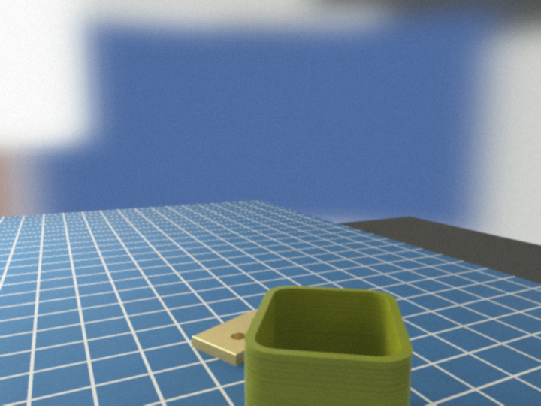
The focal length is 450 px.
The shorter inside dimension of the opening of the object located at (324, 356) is 0.10 m.
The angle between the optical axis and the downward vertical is 82°.
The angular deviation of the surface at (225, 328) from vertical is 90°.
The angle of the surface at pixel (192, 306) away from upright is 90°.
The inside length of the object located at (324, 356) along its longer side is 0.12 m.
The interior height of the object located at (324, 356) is 0.09 m.
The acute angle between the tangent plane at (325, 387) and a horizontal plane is 90°.
